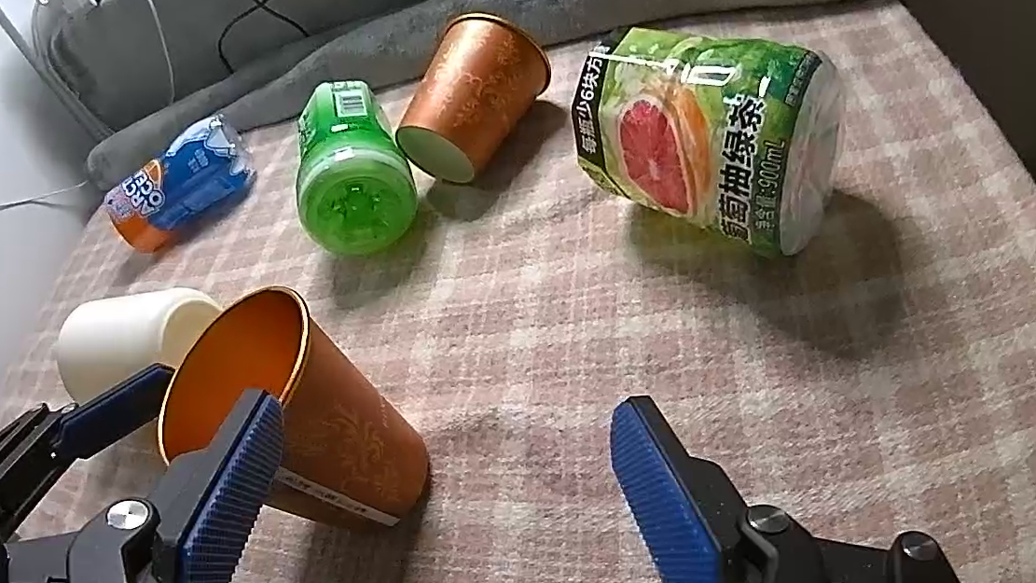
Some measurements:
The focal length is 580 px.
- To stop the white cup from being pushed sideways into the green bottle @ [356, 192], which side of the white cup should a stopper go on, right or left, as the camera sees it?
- Right
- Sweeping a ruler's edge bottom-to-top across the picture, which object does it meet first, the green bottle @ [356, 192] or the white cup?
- The white cup
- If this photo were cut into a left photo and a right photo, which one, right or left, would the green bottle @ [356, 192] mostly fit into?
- Left
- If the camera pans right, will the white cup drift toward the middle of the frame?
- No
